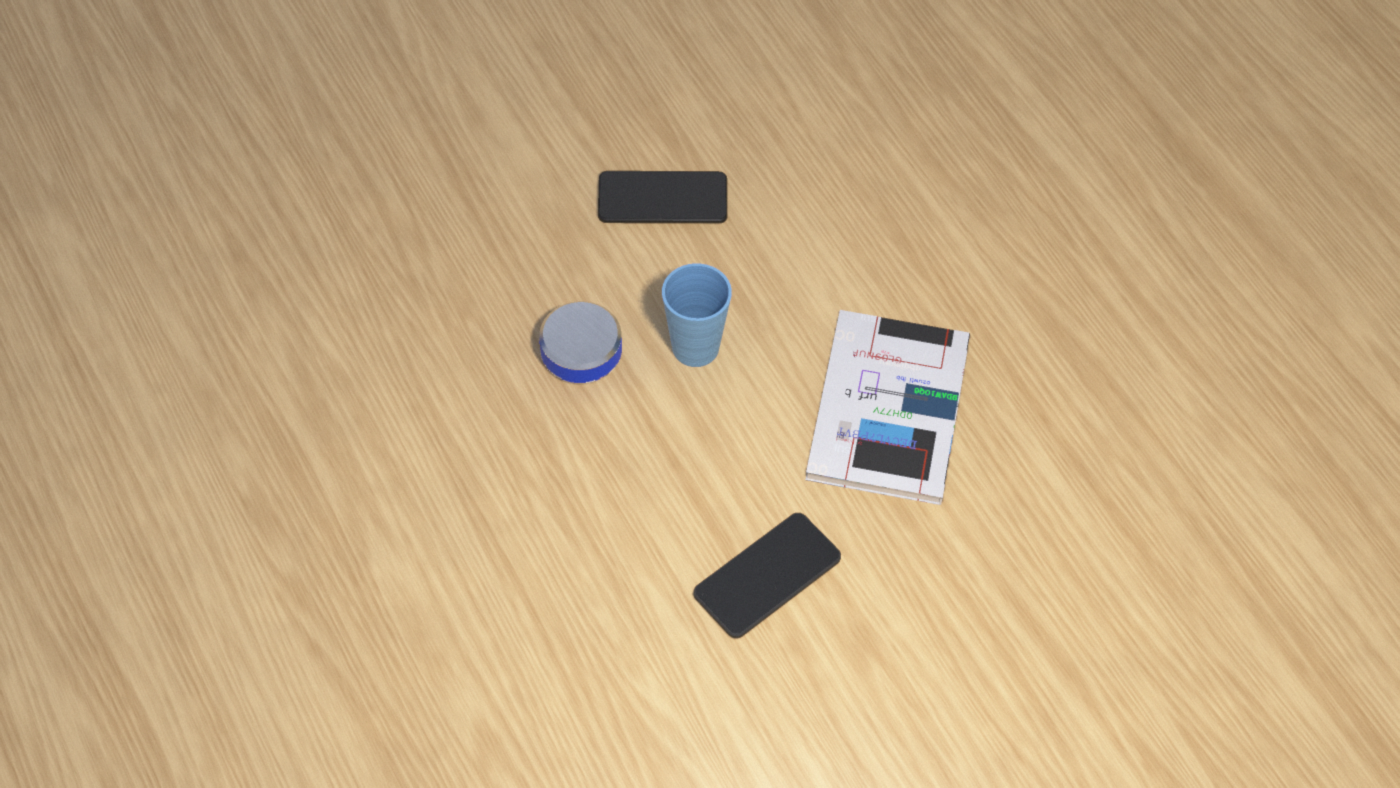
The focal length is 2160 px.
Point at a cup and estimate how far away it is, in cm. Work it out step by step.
Position in the image: (696, 312)
Edges: (681, 361), (703, 264)
Apparent size = sqrt((703 - 681)**2 + (361 - 264)**2) = 99 px
Real size ~ 10.4 cm
Distance = focal length * real size / apparent size = 2160 * 10.4 / 99 = 226.9 cm
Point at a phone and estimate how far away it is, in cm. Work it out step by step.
Position in the image: (766, 575)
Edges: (712, 616), (821, 532)
Apparent size = sqrt((821 - 712)**2 + (616 - 532)**2) = 138 px
Real size ~ 14.1 cm
Distance = focal length * real size / apparent size = 2160 * 14.1 / 138 = 220.7 cm
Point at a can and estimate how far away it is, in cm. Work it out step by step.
Position in the image: (580, 342)
Edges: (580, 301), (580, 383)
Apparent size = 383 - 301 = 82 px
Real size ~ 8.9 cm
Distance = focal length * real size / apparent size = 2160 * 8.9 / 82 = 234.4 cm
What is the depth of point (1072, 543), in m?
2.141
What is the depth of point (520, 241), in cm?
232.9
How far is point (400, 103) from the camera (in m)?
2.429
